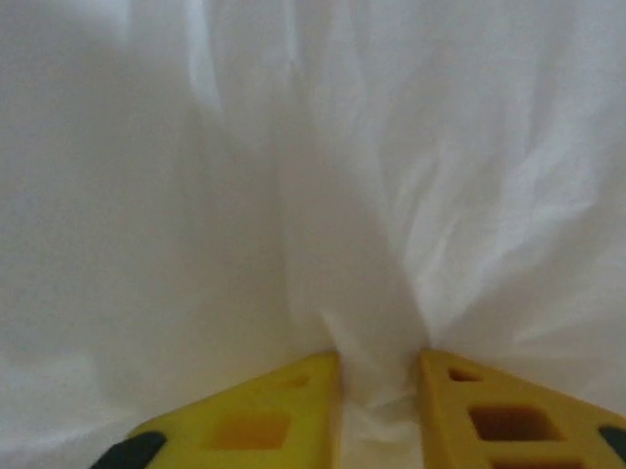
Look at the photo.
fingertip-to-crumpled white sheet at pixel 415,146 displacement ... 0.01 meters to the right / 0.04 meters up / 0.01 meters forward.
